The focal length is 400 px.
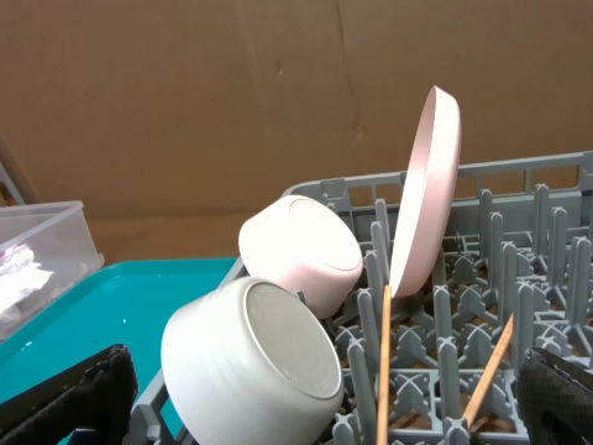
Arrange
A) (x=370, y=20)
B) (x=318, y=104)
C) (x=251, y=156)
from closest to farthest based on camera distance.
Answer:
(x=370, y=20), (x=318, y=104), (x=251, y=156)

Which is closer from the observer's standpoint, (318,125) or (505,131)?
(505,131)

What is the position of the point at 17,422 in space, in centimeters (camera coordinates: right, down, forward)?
(-4.2, 3.0, 6.4)

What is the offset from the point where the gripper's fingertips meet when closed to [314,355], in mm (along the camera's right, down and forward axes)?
(5, 46, 148)

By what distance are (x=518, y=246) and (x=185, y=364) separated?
382 mm

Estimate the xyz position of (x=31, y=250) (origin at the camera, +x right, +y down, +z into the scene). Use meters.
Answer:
(-0.335, 0.035, 0.531)

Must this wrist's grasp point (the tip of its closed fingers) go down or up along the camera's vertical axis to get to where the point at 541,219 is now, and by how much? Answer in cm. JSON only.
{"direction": "up", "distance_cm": 3.7}

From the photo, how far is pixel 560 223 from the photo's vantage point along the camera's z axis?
1.094 feet

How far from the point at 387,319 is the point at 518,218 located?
0.230 meters

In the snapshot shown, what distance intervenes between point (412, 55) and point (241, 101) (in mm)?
268

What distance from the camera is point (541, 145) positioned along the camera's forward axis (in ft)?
1.663

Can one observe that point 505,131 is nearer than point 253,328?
No

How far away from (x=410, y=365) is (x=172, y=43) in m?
0.579

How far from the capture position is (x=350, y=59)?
0.547 m

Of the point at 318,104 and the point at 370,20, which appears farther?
the point at 318,104

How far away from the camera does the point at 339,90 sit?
1.874ft

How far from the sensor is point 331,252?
1.135ft

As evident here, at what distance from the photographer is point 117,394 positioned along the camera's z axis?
0.091 m

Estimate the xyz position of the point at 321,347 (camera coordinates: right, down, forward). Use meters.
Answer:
(0.017, 0.081, 0.258)

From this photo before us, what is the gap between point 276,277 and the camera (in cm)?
32.3

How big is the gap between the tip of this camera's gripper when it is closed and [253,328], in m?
0.126

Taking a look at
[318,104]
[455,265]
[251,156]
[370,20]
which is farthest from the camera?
[251,156]

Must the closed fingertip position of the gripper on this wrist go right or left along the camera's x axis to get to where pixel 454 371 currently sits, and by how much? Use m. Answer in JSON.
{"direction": "right", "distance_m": 0.083}

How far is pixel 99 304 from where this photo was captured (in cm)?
53.1

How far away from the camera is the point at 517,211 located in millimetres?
422

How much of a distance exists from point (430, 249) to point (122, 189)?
71.0 cm

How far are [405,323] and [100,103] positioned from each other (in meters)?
0.664
